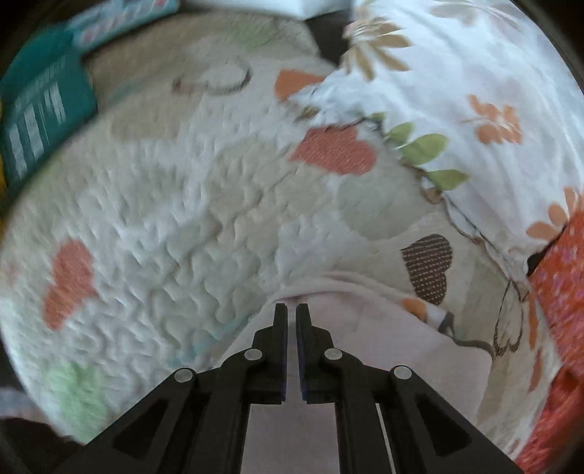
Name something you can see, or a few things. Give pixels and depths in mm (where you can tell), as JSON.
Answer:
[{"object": "teal package", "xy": [39, 120]}, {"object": "white floral pillow", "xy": [474, 91]}, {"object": "garment", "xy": [365, 328], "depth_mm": 155}]

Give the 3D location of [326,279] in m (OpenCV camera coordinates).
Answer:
(0.029, 0.021, 0.166)

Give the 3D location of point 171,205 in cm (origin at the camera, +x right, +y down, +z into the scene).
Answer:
(-10.1, -3.9, 17.2)

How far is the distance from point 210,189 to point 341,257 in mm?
130

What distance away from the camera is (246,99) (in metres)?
0.228

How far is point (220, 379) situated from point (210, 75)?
35.1 centimetres

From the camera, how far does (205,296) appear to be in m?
0.159

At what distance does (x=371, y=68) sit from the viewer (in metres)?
0.198

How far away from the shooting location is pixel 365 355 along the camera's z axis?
5.81 inches

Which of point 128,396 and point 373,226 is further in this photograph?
point 373,226

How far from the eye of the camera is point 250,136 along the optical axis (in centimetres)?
21.1

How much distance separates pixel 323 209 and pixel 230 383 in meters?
0.169

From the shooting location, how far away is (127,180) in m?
0.169

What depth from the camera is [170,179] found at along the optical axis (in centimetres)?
17.9

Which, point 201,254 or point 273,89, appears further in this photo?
point 273,89

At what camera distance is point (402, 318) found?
6.28 inches

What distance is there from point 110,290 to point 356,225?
0.735 ft

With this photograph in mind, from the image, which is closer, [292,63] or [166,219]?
[166,219]
